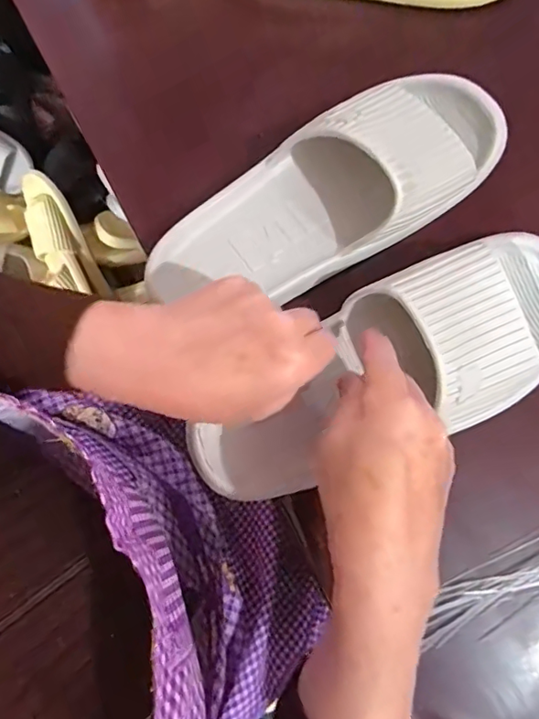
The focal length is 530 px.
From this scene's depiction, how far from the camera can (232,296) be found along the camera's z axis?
28.8 cm

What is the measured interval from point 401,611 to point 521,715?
0.202 meters

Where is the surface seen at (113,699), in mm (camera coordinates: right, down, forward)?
(-66, 143, 225)

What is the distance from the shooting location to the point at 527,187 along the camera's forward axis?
452 millimetres

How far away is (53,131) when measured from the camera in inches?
43.87

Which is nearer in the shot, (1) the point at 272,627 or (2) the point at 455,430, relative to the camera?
(2) the point at 455,430

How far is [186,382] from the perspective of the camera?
0.273m

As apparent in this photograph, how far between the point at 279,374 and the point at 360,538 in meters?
0.089

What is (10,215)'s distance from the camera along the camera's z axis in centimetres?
98.1

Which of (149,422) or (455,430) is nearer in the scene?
(455,430)

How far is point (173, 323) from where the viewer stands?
0.281 m

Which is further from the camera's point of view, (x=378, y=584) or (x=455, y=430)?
(x=455, y=430)

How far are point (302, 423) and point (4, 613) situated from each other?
0.206 m

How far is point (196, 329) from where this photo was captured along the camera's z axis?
10.89 inches

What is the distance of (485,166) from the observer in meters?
0.401

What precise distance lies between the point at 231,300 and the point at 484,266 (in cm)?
18.1

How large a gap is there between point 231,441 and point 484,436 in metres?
0.181

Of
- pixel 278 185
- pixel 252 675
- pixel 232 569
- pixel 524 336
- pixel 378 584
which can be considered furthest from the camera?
pixel 232 569

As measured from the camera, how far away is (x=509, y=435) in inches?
15.36

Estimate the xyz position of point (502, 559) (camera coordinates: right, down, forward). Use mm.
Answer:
(158, 135, 374)

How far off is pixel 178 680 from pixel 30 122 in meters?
1.119

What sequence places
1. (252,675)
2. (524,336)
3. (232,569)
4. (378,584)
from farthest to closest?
(232,569)
(252,675)
(524,336)
(378,584)

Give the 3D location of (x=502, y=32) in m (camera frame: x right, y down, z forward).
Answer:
(0.198, -0.279, 0.451)
